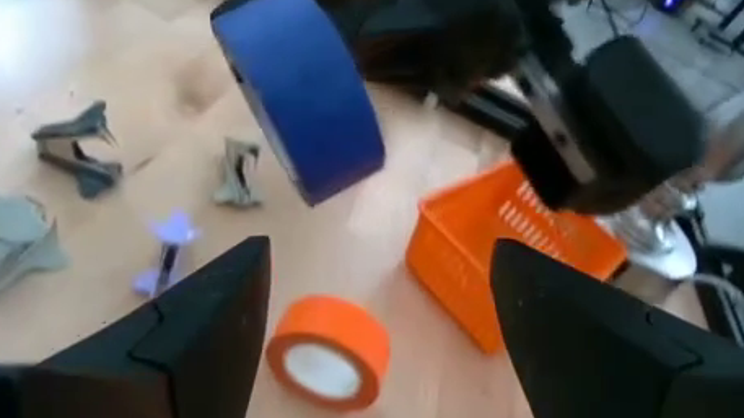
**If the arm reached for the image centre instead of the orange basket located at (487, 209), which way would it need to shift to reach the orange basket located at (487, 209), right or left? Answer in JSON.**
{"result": "right"}

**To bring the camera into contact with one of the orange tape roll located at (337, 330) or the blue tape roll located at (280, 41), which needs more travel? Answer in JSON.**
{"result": "the orange tape roll"}

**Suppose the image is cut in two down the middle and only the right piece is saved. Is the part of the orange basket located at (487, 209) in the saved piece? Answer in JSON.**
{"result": "yes"}

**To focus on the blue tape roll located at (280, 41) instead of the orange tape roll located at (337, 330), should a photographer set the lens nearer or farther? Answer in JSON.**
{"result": "nearer"}

